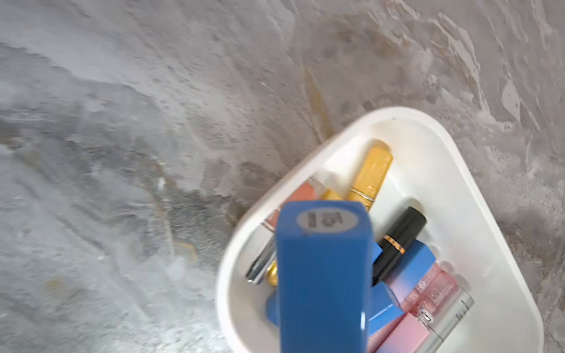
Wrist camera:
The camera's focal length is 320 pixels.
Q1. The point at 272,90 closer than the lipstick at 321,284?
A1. Nope

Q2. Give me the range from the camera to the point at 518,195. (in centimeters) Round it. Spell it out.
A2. Twenty-eight centimetres

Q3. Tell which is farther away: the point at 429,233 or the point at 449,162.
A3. The point at 429,233

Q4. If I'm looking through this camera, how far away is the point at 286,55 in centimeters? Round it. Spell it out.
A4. Twenty-two centimetres

